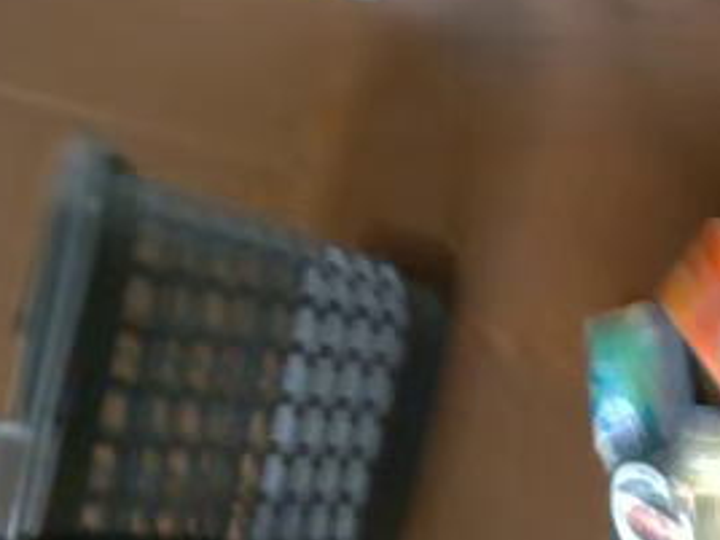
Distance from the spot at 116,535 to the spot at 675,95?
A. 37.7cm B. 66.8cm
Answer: A
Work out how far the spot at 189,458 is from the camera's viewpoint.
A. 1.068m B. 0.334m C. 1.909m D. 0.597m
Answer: D
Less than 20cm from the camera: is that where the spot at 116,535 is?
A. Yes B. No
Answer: B
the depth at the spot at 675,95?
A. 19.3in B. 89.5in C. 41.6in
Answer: A
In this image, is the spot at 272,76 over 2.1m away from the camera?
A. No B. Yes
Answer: A
